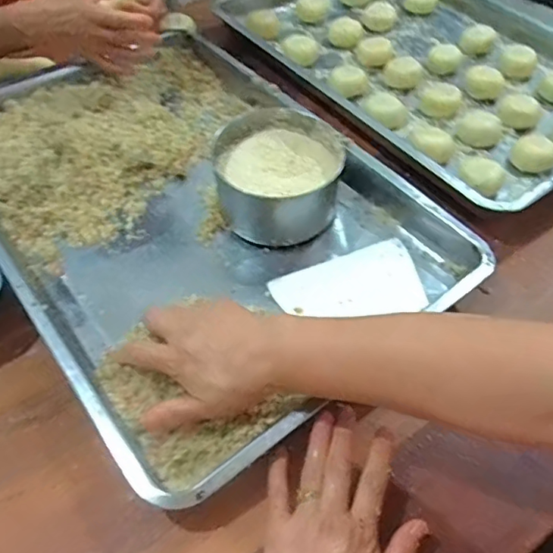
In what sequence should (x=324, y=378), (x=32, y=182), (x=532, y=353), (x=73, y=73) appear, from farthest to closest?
(x=73, y=73)
(x=32, y=182)
(x=324, y=378)
(x=532, y=353)

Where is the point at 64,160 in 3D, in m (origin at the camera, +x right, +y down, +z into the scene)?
(-0.252, -0.137, 0.657)

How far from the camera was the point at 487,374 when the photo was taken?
0.344m

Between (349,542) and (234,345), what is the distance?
16.3 centimetres

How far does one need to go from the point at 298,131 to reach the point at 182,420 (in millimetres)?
347

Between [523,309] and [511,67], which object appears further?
[511,67]

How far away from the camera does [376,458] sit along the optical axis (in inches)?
16.83

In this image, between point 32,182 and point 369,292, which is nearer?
point 369,292

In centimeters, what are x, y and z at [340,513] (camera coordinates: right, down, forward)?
(4.7, 17.2, 40.2)

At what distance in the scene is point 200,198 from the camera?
25.83 inches

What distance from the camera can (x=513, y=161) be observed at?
2.280ft

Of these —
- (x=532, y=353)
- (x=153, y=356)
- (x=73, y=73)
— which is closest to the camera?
(x=532, y=353)

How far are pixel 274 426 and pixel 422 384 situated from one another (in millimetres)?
136

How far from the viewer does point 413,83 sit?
0.787 metres

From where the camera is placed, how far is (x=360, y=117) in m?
0.681

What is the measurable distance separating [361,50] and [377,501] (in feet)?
2.131

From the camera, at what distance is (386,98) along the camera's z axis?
2.384 feet

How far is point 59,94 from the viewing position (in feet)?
2.379

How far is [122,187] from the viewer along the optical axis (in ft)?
2.160

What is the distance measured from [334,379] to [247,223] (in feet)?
0.826

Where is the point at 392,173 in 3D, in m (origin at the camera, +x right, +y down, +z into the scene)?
(0.127, -0.113, 0.608)

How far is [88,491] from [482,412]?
32.0 cm

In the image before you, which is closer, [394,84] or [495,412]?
[495,412]
